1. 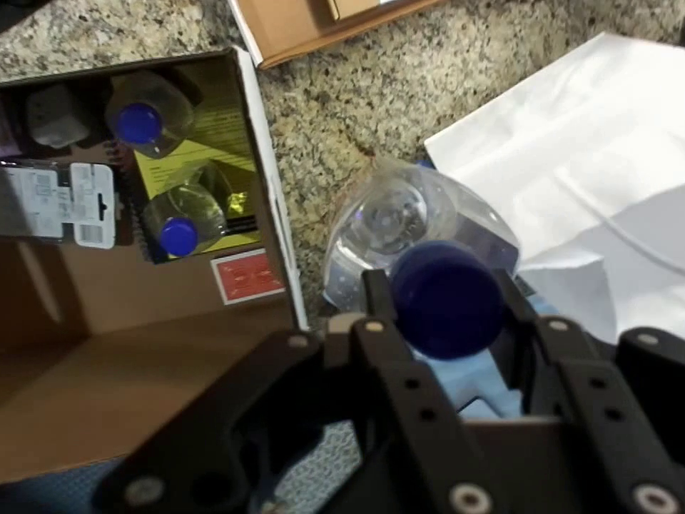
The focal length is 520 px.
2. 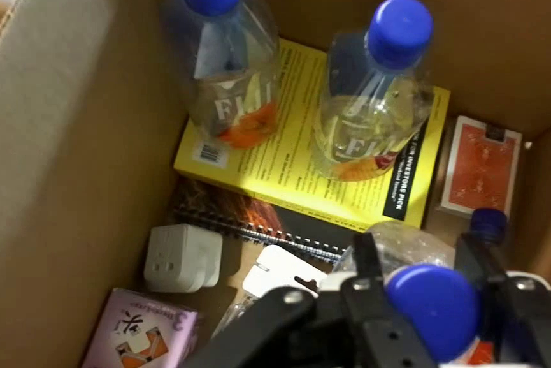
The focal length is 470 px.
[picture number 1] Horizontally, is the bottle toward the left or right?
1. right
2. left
2
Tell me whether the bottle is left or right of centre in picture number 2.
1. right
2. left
1
